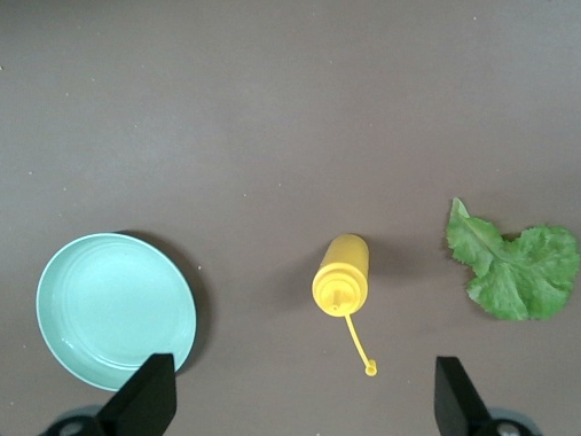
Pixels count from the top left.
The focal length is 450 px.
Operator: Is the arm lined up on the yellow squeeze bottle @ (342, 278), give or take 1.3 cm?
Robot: no
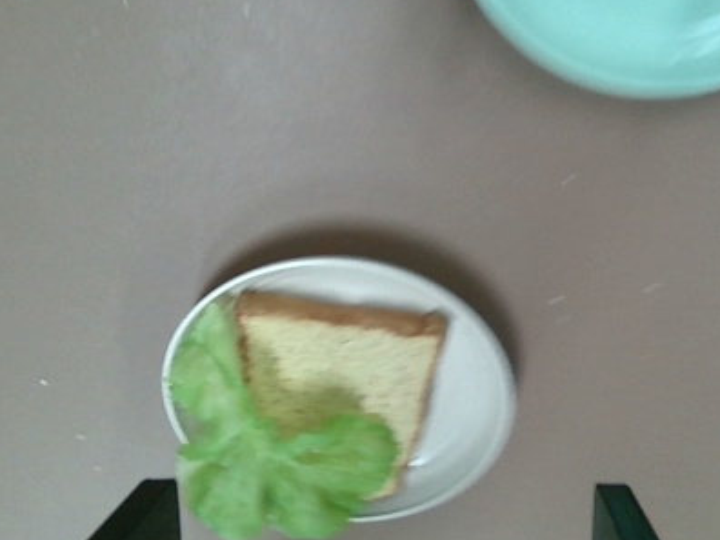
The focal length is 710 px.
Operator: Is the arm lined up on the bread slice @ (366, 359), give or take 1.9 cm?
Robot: no
